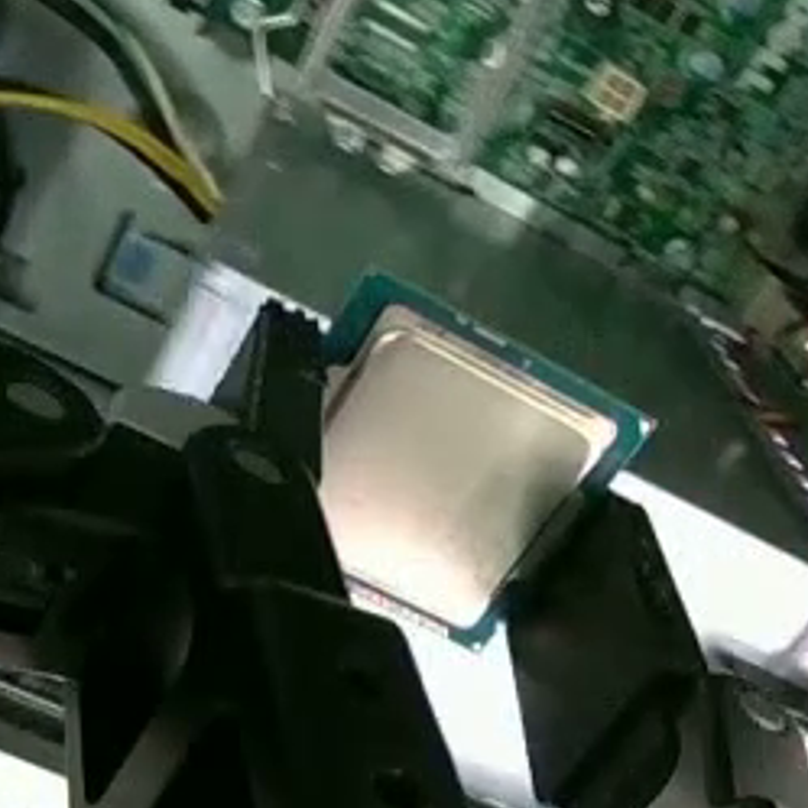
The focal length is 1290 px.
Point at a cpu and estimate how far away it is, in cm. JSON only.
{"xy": [459, 449], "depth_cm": 15.0}
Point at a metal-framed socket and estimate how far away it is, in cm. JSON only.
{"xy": [439, 4], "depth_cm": 32.1}
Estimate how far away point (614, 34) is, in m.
0.324
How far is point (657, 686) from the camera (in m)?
0.128
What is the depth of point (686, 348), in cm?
33.0
